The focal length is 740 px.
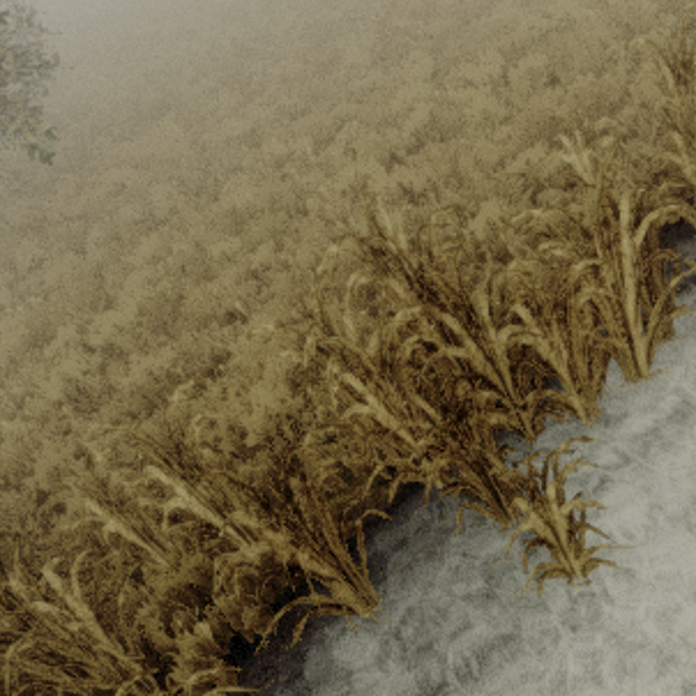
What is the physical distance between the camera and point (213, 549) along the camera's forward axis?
19.0 ft

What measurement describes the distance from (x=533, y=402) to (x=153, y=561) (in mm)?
3064

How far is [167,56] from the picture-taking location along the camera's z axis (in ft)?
70.6

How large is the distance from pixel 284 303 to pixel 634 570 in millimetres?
4299

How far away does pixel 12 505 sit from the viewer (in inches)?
274

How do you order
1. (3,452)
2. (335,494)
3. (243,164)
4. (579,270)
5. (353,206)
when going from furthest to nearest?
(243,164) → (353,206) → (3,452) → (335,494) → (579,270)

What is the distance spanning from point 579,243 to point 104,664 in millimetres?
4667

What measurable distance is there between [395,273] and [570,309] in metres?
1.42

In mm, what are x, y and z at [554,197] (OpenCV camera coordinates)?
(2113, -1554, 7183)

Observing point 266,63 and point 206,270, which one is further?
point 266,63

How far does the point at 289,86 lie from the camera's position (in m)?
14.0

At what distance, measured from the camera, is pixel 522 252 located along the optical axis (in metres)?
6.84

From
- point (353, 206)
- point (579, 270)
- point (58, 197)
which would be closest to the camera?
point (579, 270)

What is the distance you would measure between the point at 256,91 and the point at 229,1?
49.6ft

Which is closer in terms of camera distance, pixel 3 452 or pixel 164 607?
pixel 164 607

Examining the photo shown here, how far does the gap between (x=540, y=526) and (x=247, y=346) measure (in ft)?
12.5

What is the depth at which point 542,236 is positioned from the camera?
675cm

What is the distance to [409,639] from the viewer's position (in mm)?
4962

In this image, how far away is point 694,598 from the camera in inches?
166

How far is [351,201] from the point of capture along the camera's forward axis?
365 inches

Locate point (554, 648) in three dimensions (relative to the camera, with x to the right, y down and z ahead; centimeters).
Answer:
(124, 173, 446)

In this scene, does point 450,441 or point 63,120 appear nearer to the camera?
point 450,441

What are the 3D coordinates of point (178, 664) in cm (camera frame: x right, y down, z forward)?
(-96, 189, 520)
